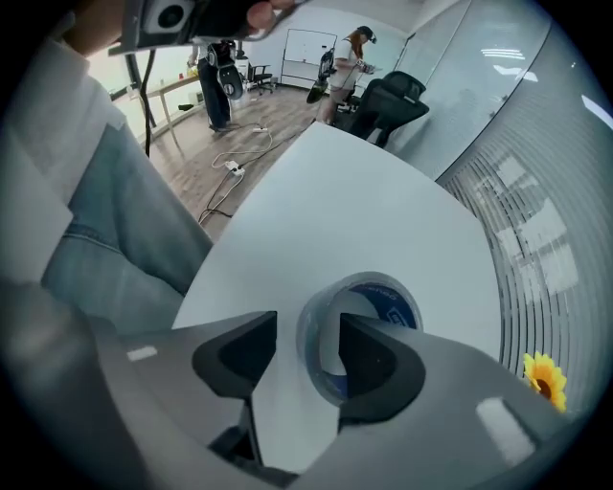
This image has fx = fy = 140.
Prompt: At what distance from the camera does pixel column 243, row 163 appear? Round it.
Response: approx. 1.25 m

Prompt: At what distance from the camera does pixel column 278, row 361 appear? Round it.
Response: approx. 0.10 m

Prompt: At what distance from the camera does pixel column 244, row 219 appear? Round it.
Response: approx. 0.15 m

Prompt: At what distance from the camera does pixel column 308, row 284 appear? Round it.
Response: approx. 0.14 m

Prompt: At what distance from the camera does pixel column 409, row 185 appear? Round it.
Response: approx. 0.25 m

